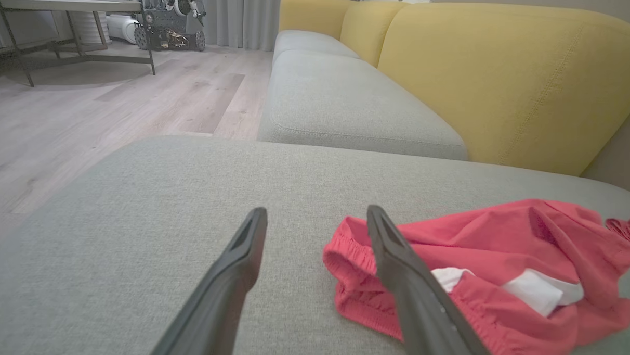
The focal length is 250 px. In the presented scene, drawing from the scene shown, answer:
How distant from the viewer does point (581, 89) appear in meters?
0.542

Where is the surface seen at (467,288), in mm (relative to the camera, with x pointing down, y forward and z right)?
(73, 162, 100)

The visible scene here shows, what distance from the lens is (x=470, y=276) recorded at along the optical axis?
0.166 metres

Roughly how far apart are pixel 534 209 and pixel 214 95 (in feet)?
6.011

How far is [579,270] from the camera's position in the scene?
0.196 meters

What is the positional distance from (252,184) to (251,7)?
362.2cm

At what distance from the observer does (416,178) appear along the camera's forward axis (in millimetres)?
391

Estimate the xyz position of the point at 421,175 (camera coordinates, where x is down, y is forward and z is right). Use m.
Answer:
(-0.003, 0.404, 0.169)

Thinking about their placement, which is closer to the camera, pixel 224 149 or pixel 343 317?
pixel 343 317

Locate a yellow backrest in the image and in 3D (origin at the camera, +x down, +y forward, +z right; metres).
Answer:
(501, 82), at (-0.247, 0.658, 0.484)

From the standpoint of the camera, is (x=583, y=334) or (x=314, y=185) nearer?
(x=583, y=334)

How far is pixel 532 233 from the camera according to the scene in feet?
0.651

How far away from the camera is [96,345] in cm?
16.1

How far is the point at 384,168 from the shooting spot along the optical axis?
410mm

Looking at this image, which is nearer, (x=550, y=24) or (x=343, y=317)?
(x=343, y=317)

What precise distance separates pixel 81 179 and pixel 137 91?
1601 millimetres

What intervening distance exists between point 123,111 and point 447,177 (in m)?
1.569

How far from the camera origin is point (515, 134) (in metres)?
0.625
